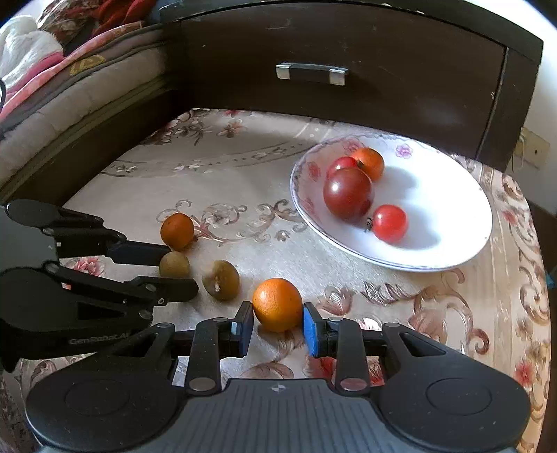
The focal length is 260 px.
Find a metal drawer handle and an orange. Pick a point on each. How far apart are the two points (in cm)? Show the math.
Metal drawer handle: pixel (289, 71), depth ≈ 27.2 cm
Orange: pixel (277, 301), depth ≈ 13.6 cm
Offset in the image plane ≈ 24.9 cm
Depth offset = 27.2 − 13.6 = 13.6 cm
Total distance = √(offset in the image plane² + depth offset²) = √(24.9² + 13.6²) = 28.4 cm
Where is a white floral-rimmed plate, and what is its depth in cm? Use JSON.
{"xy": [447, 208], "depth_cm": 20.8}
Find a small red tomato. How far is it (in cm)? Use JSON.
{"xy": [389, 222], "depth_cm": 18.1}
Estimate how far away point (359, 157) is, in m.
0.229
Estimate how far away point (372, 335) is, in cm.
8.8
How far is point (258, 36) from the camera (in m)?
0.262
